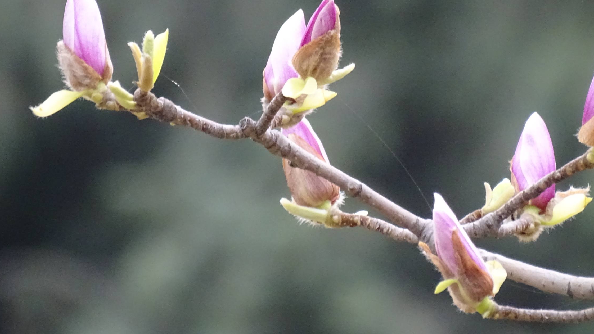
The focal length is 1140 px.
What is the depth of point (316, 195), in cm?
55.7
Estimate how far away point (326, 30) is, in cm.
50.1
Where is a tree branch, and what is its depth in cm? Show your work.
Location: (525, 197)
Opposite edges: (468, 234), (586, 158)
Size in pixels = sqrt((586 - 468)^2 + (234 - 158)^2) = 140 px
Physical size: about 6.5 cm
Depth = focal length * physical size / size in pixels = 1140 * 6.5 / 140 = 52.9 cm
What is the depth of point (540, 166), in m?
0.57
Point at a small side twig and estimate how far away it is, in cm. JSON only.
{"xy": [549, 314], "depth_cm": 51.4}
